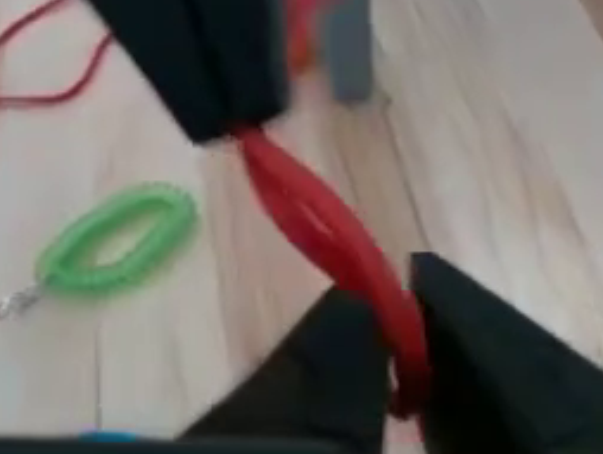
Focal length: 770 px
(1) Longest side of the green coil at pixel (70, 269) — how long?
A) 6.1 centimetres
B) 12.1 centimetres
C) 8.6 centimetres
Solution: A) 6.1 centimetres
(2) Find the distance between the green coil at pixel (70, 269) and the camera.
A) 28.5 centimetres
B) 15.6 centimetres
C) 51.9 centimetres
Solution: A) 28.5 centimetres
